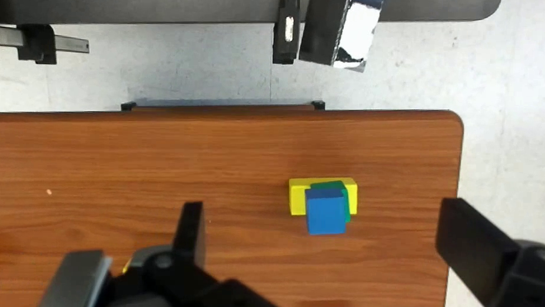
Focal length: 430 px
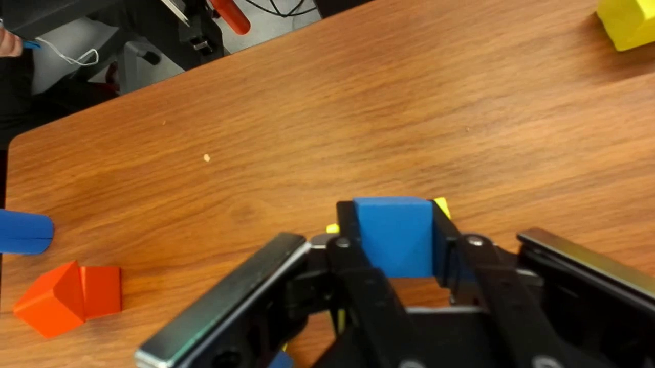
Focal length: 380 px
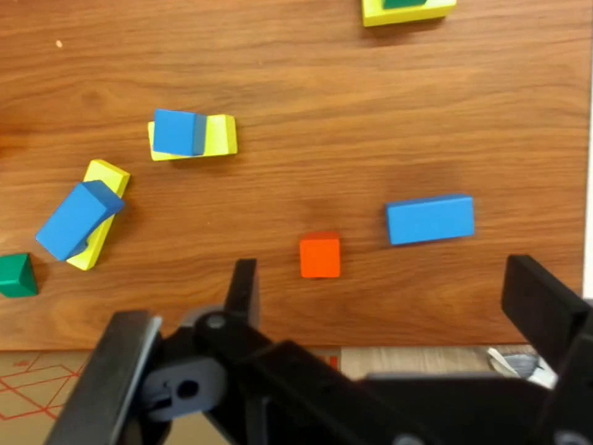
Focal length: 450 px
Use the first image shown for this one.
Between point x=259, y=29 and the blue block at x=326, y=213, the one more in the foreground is the blue block at x=326, y=213.
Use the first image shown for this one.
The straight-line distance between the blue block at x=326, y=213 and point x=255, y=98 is 83.3 centimetres.
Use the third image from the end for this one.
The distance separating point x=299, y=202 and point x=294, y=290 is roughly 10.6 centimetres.
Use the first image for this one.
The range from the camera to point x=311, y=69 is 114.9 centimetres.
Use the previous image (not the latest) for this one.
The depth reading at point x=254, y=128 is 24.5 centimetres.
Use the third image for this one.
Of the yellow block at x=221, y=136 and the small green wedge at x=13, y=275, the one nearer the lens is the yellow block.
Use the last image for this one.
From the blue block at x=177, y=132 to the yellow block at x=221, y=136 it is 3.5 centimetres.
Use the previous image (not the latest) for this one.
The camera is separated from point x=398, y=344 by 7.7 centimetres.
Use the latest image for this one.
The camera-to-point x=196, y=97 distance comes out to 35.8 centimetres.
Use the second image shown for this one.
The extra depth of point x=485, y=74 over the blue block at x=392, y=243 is 7.7 centimetres.
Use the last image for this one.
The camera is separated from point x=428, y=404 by 9.0 centimetres.
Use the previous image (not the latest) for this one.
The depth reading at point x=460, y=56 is 21.5 centimetres.
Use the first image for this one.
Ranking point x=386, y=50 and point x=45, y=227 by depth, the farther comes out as point x=386, y=50.
